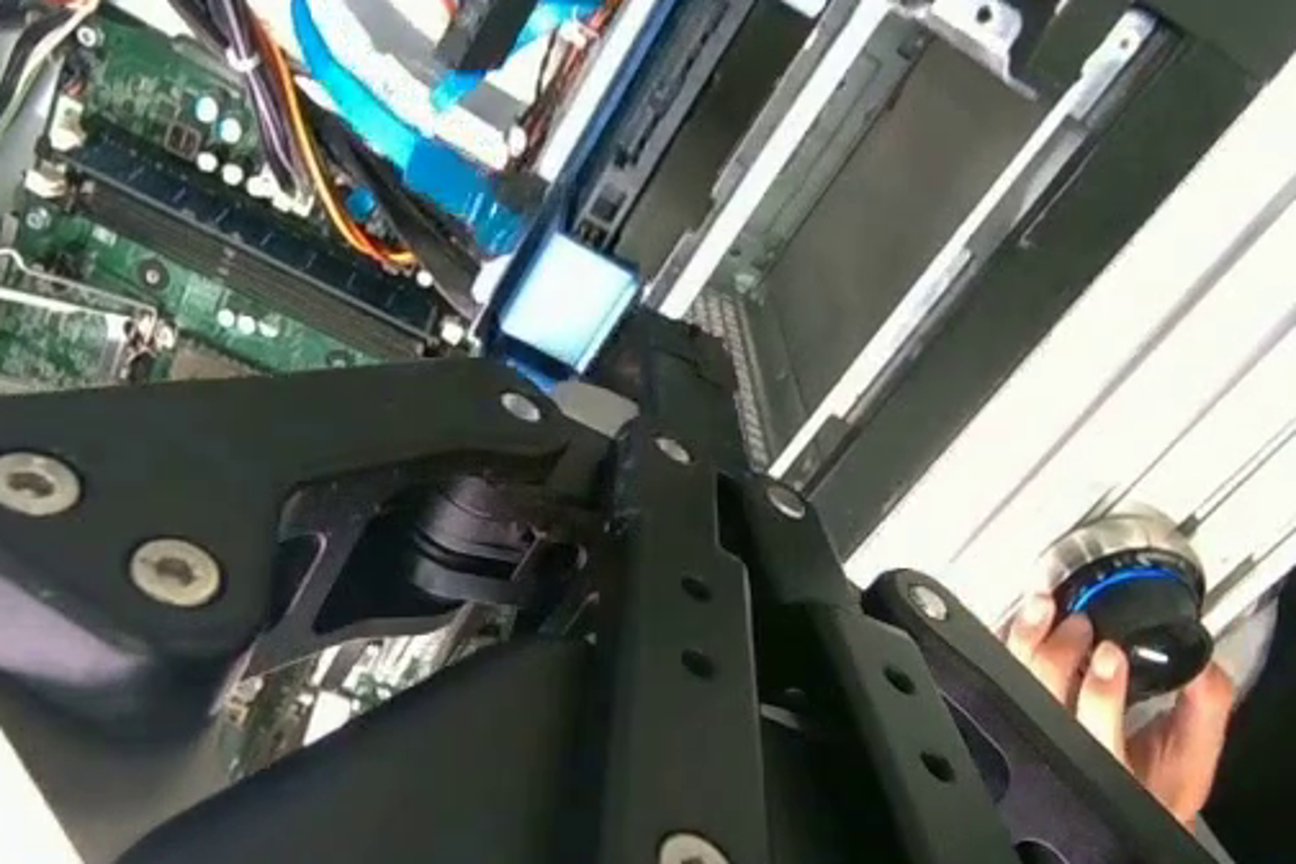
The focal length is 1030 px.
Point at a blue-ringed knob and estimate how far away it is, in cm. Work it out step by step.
Pixel: (1127, 587)
Opposite edges: (1096, 520), (1181, 691)
Size in the image = sqrt((1181 - 1096)^2 + (691 - 520)^2) = 191 px
Actual size: about 7.7 cm
Distance = focal length * actual size / size in the image = 1030 * 7.7 / 191 = 41.5 cm
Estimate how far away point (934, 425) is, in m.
0.219
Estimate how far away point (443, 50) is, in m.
0.171
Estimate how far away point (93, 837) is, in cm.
6.3
